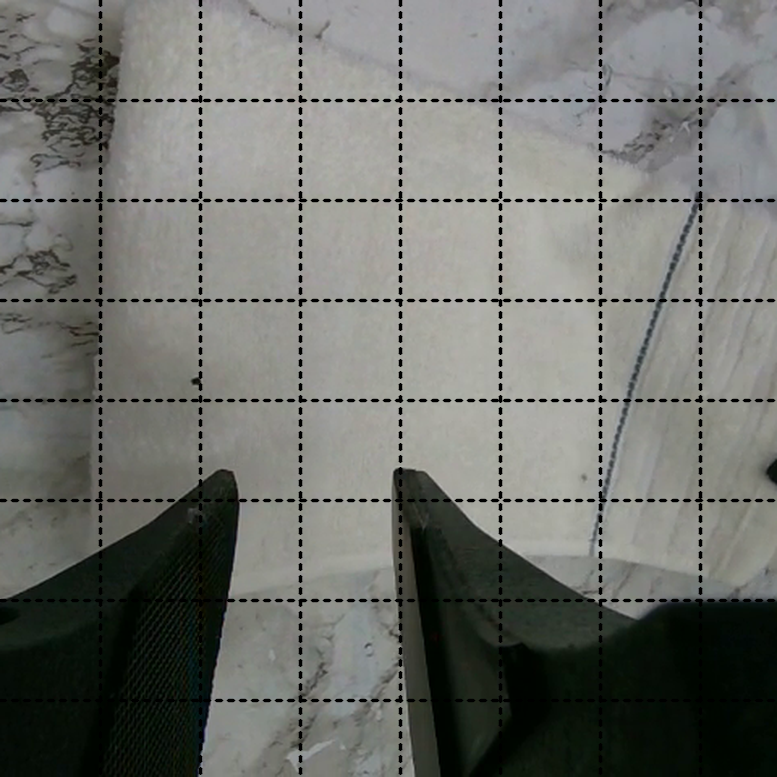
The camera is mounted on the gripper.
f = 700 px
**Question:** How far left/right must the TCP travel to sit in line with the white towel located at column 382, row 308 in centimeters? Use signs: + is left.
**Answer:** -1.9

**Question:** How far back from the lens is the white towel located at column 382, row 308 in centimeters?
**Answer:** 22.8

